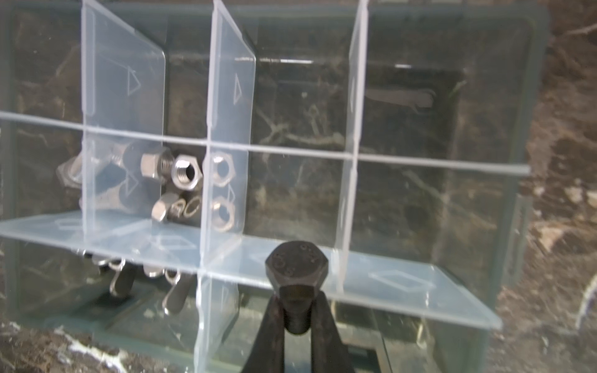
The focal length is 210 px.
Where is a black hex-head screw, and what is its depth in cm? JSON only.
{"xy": [297, 262], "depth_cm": 8.2}
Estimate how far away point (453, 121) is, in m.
0.141
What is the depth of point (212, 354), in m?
0.132
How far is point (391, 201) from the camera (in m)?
0.150
